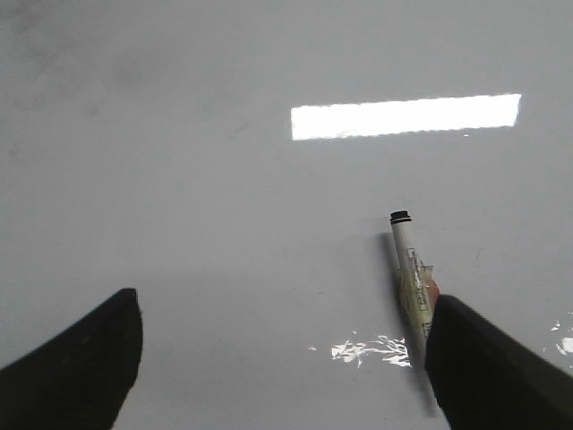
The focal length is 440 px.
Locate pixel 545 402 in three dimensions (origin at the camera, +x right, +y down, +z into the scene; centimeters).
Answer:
(4.1, 3.3, 7.1)

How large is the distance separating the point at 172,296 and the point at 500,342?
288mm

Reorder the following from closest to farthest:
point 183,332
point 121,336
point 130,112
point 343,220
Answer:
point 121,336 < point 183,332 < point 343,220 < point 130,112

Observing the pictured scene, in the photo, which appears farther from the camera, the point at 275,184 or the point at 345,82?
the point at 345,82

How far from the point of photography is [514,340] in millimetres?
91

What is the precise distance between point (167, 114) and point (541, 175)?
319 mm

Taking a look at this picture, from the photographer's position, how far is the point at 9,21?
1.329ft

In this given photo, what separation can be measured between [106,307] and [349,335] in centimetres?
26.6

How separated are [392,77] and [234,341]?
0.853 feet

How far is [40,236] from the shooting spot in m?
0.354

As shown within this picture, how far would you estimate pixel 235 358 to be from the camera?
13.02 inches

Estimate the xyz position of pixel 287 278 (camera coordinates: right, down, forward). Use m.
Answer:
(0.001, 0.064, 0.347)

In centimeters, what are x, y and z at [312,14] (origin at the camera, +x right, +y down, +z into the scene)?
(2.3, -16.8, 40.9)

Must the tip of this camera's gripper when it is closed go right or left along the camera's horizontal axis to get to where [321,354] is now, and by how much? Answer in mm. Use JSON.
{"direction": "right", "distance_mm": 26}

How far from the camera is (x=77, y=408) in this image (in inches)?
3.28

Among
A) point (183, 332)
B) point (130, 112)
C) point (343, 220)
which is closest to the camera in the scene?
point (183, 332)

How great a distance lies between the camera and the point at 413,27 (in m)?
0.407

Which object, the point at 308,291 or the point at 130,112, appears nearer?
the point at 308,291

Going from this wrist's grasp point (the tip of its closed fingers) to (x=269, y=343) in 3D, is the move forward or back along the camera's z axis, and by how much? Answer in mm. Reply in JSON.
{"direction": "forward", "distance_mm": 217}

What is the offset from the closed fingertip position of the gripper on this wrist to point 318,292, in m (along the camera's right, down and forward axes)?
(0.025, 0.041, 0.227)

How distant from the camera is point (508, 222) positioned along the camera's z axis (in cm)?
35.9

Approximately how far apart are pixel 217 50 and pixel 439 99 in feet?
0.662

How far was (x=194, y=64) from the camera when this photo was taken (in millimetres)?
396

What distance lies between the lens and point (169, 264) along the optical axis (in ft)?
1.145

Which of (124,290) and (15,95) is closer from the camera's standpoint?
(124,290)

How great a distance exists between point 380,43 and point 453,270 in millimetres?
210

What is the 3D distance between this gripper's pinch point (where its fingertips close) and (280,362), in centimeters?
23.2
